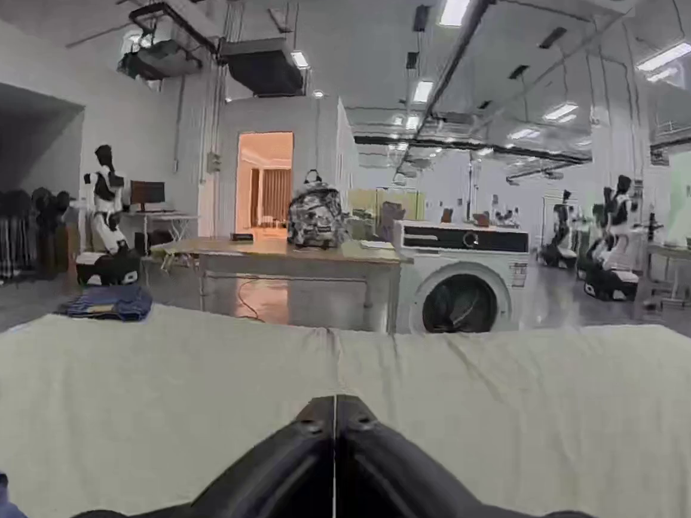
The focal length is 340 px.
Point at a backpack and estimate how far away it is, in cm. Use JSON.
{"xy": [315, 208], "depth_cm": 142.2}
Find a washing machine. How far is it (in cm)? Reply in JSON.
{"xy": [462, 281], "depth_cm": 146.0}
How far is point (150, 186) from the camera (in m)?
5.079
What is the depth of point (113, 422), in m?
0.401
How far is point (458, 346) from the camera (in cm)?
80.2
